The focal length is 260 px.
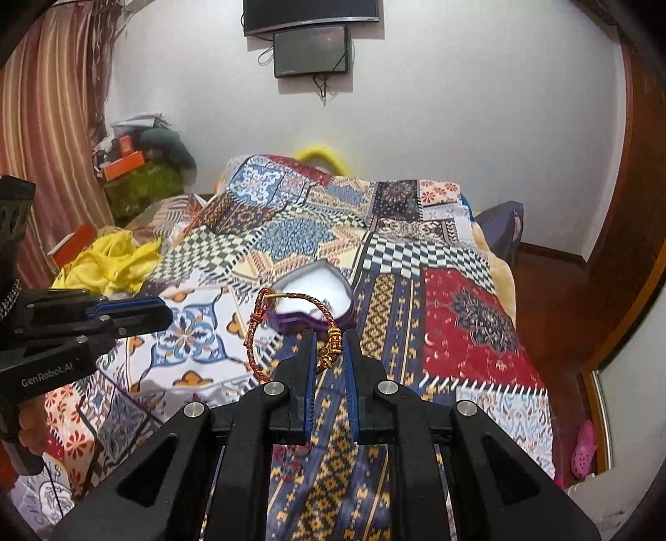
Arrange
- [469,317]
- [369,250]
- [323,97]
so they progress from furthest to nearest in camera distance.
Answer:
[323,97], [369,250], [469,317]

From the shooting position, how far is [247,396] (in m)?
0.072

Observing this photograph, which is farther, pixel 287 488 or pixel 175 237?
pixel 175 237

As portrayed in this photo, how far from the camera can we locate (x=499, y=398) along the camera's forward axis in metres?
0.181

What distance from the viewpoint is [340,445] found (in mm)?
170

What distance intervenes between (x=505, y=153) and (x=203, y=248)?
153.2 cm

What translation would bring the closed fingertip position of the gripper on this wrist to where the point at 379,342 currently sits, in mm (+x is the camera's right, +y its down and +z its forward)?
(56, 33, 126)

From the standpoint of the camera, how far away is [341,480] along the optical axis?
14.5cm

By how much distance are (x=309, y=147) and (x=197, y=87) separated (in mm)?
888

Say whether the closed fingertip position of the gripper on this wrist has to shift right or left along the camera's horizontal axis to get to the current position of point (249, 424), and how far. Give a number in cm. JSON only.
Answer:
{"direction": "left", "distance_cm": 2.2}

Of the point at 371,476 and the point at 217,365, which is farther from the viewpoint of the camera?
the point at 217,365

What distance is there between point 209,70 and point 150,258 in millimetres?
1366

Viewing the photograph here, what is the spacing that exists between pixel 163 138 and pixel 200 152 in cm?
29.9

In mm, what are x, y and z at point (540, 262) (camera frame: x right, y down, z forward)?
(1524, -91, 1331)

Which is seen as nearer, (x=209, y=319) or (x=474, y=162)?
(x=209, y=319)

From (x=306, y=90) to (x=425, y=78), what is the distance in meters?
0.646

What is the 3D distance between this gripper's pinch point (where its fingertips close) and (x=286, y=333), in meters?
0.161

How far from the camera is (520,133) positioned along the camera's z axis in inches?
37.59

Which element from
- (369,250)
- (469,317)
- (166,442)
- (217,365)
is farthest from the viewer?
(369,250)

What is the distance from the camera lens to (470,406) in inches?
2.50

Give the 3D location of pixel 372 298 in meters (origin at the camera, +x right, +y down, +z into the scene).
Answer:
(0.058, 0.028, 0.307)

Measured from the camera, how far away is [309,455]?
166 millimetres

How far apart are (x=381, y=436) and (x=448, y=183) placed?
2.582 ft

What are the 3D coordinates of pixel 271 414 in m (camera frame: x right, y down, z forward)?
(-0.016, 0.042, 0.069)

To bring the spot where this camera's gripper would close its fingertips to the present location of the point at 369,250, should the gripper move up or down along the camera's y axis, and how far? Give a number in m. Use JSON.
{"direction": "up", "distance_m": 0.073}

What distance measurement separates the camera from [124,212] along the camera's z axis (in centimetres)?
133.9

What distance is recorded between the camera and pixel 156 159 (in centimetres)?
128.9
